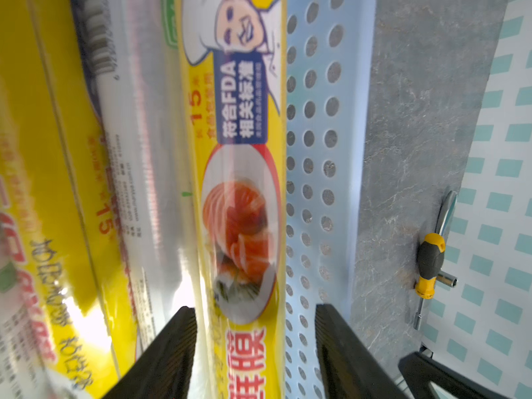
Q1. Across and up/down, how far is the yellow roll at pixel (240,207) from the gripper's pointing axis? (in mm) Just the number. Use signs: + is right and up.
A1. [-4, 46]

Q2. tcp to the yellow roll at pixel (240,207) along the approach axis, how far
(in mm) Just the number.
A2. 11

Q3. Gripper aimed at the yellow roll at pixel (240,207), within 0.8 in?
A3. no

